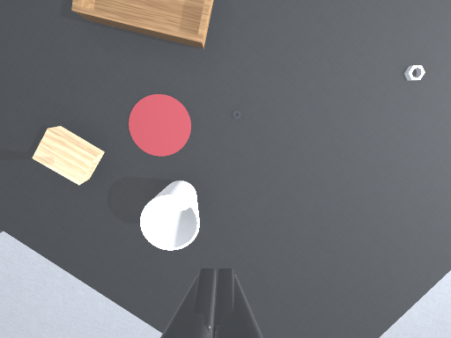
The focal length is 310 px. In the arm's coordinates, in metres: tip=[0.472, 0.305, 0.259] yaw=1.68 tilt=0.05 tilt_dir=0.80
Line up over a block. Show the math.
Block: at (68, 154)
Where the gripper would land: (217, 151)
Error right in the picture ≈ -0.196 m
Error up in the picture ≈ 0.004 m
Picture right, in the arm's axes = (cos(yaw), sin(yaw)) = (cos(1.68), sin(1.68)) = (-0.109, 0.994)
Picture up, in the arm's axes = (-sin(yaw), cos(yaw)) = (-0.994, -0.109)
Move = error right × picture right + error up × picture up = -0.196 × (-0.109, 0.994) + 0.004 × (-0.994, -0.109) = (0.017, -0.195) m
Target = tip + move = (0.472, 0.305) + (0.017, -0.195) = (0.489, 0.110) m
Distance to move = √(0.017² + (-0.195)²) = 0.196 m
Lined up before moving (within 0.02 m)? 0.196 ≥ 0.02, so no
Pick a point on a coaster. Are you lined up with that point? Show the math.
Coaster: at (159, 125)
Where the gripper would land: (217, 151)
Error right in the picture ≈ -0.080 m
Error up in the picture ≈ 0.038 m
Picture right, in the arm's axes = (cos(yaw), sin(yaw)) = (cos(1.68), sin(1.68)) = (-0.109, 0.994)
Picture up, in the arm's axes = (-sin(yaw), cos(yaw)) = (-0.994, -0.109)
Move = error right × picture right + error up × picture up = -0.080 × (-0.109, 0.994) + 0.038 × (-0.994, -0.109) = (-0.029, -0.084) m
Target = tip + move = (0.472, 0.305) + (-0.029, -0.084) = (0.443, 0.221) m
Distance to move = √((-0.029)² + (-0.084)²) = 0.089 m
Lined up (within 0.02 m)? 0.089 ≥ 0.02, so no
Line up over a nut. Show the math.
Nut: at (418, 72)
Where the gripper would land: (217, 151)
Error right in the picture ≈ 0.274 m
Error up in the picture ≈ 0.107 m
Picture right, in the arm's axes = (cos(yaw), sin(yaw)) = (cos(1.68), sin(1.68)) = (-0.109, 0.994)
Picture up, in the arm's axes = (-sin(yaw), cos(yaw)) = (-0.994, -0.109)
Move = error right × picture right + error up × picture up = 0.274 × (-0.109, 0.994) + 0.107 × (-0.994, -0.109) = (-0.136, 0.261) m
Target = tip + move = (0.472, 0.305) + (-0.136, 0.261) = (0.336, 0.566) m
Distance to move = √((-0.136)² + 0.261²) = 0.294 m
Lined up before moving (within 0.02 m)? 0.294 ≥ 0.02, so no
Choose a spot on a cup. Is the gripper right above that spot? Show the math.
Cup: at (172, 216)
Where the gripper would land: (217, 151)
Error right in the picture ≈ -0.065 m
Error up in the picture ≈ -0.088 m
Picture right, in the arm's axes = (cos(yaw), sin(yaw)) = (cos(1.68), sin(1.68)) = (-0.109, 0.994)
Picture up, in the arm's axes = (-sin(yaw), cos(yaw)) = (-0.994, -0.109)
Move = error right × picture right + error up × picture up = -0.065 × (-0.109, 0.994) + (-0.088) × (-0.994, -0.109) = (0.095, -0.055) m
Target = tip + move = (0.472, 0.305) + (0.095, -0.055) = (0.567, 0.250) m
Distance to move = √(0.095² + (-0.055)²) = 0.110 m
Lined up (within 0.02 m)? 0.110 ≥ 0.02, so no
